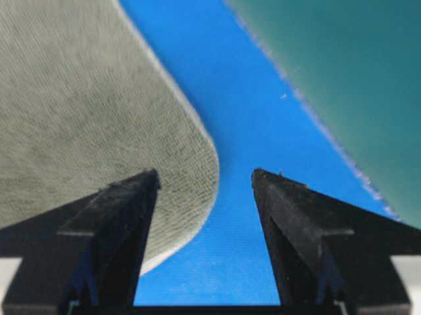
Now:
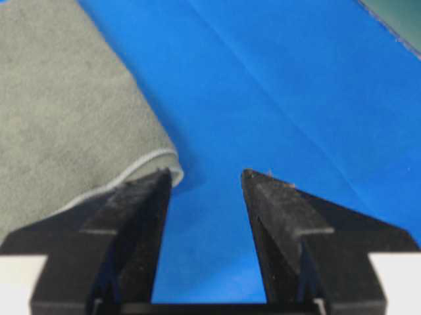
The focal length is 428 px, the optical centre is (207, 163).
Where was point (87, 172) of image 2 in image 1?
out of view
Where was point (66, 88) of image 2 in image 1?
out of view
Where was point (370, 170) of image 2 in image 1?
out of view
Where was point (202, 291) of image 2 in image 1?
out of view
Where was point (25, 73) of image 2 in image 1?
out of view
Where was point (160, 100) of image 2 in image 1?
out of view
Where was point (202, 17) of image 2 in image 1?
out of view
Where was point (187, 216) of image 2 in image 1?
out of view
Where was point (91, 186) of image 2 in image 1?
out of view
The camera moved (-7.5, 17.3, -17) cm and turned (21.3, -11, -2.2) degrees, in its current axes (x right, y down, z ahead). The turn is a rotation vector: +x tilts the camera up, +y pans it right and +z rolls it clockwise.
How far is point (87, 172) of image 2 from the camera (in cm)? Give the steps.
In image 1: out of view, so can't triangulate
Estimated depth ≈ 34.1 cm
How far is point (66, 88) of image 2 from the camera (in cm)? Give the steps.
In image 1: out of view, so can't triangulate
Estimated depth ≈ 38.2 cm
